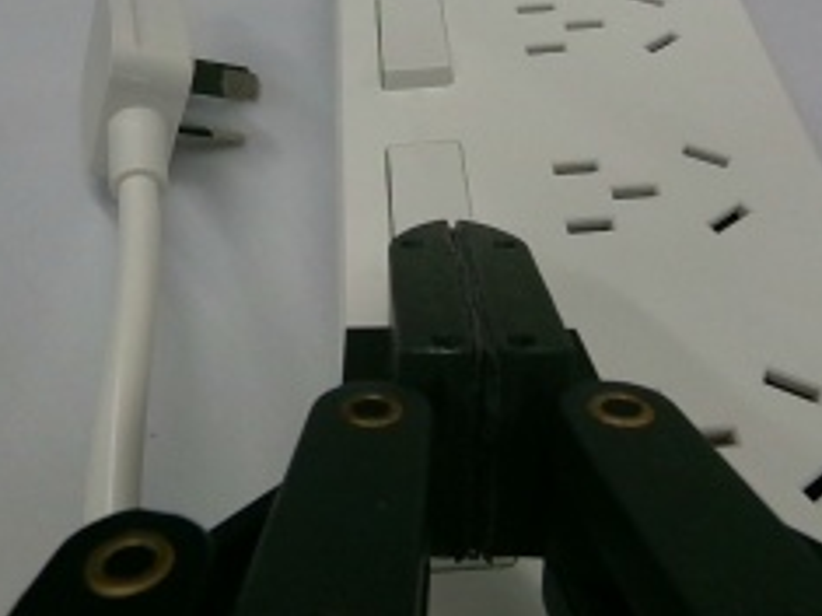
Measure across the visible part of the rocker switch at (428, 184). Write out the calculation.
Real span ≈ 1.3 cm
Opposite edges: (389, 190), (462, 180)
Span in the image = √((462 - 389)² + (190 - 180)²) = 74 px
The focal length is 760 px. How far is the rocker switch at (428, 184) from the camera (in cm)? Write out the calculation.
Depth = focal length · real span / span in the image = 760 · 1.3 / 74 = 13.4 cm
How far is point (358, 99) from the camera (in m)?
0.148
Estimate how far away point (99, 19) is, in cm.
16.0
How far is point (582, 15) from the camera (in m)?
0.158
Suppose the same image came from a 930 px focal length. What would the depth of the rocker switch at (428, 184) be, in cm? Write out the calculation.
Depth = focal length · real span / span in the image = 930 · 1.3 / 74 = 16.3 cm
